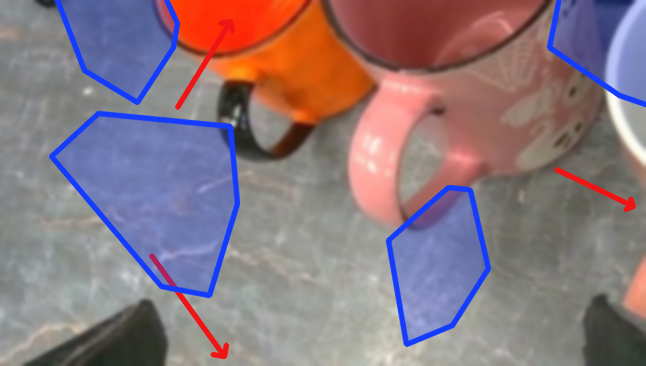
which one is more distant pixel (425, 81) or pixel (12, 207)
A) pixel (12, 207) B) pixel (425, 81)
A

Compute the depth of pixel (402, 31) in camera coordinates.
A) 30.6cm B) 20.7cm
A

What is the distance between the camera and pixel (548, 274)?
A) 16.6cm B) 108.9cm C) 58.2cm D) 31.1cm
D

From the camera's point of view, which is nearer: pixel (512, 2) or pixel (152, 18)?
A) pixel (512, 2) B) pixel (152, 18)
A

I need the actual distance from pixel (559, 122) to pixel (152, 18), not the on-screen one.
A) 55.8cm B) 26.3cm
B

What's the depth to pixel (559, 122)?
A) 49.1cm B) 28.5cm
B

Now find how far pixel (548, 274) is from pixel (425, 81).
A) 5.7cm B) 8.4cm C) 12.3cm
C

